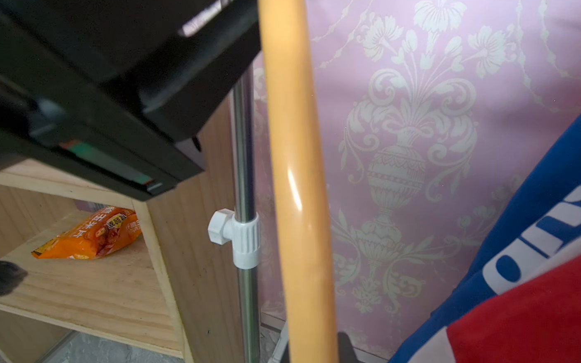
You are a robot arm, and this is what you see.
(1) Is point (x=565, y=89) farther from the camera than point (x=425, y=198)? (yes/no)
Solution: No
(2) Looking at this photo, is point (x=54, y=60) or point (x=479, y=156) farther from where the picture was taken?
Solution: Point (x=479, y=156) is further.
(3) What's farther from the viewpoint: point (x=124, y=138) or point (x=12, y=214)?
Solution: Point (x=12, y=214) is the farther one.
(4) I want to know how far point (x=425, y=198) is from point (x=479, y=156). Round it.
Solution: Estimated: 3 inches.
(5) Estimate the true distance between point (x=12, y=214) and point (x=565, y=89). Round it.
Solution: Roughly 32 inches.
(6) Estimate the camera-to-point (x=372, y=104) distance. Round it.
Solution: That's 14 inches.
